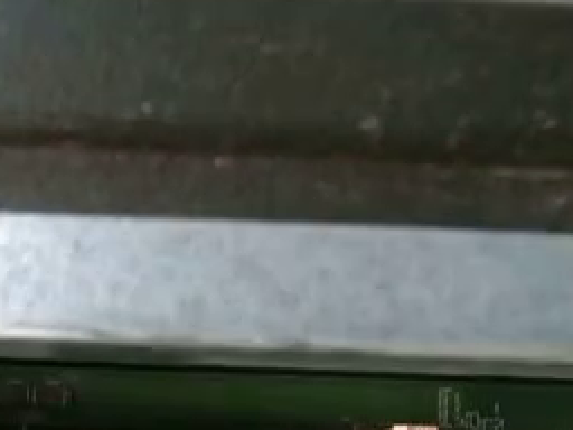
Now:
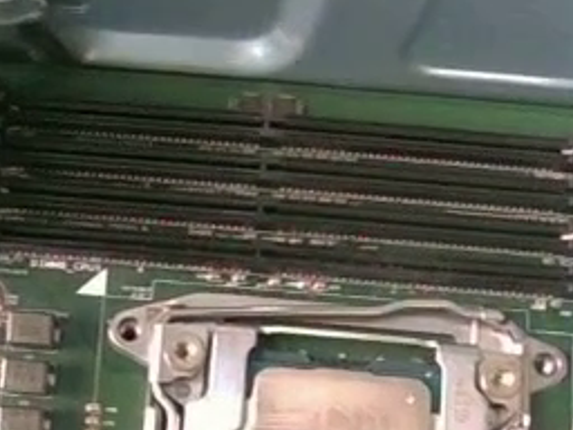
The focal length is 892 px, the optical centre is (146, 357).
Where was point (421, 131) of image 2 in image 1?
[197, 419]
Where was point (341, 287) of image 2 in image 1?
out of view
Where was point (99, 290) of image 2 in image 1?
out of view
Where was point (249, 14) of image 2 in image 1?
out of view
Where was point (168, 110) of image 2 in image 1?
out of view
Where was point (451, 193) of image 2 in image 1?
out of view
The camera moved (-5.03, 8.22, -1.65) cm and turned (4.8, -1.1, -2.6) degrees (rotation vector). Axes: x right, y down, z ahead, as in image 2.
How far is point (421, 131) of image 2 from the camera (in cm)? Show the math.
Match in image 1: (197, 419)
Lens distortion: small
With the camera's turn undone = (197, 419) rotated by (-4.8, 1.1, 2.6) degrees = (210, 497)
Parallax in y = 497 - 131 = 366 px
Pixels from centre = 497 - 357 = 140 px
Depth = (focal length × move down - pixels from centre × move ahead) / parallax = (892 × 8.22 - 140 × (-1.65)) / 366 = (7332.24 - (-231)) / 366 = 7563.24 / 366 = 20.7 cm
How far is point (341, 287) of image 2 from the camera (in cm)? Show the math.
Match in image 1: out of view, so can't triangulate
Depth ≈ 20.1 cm
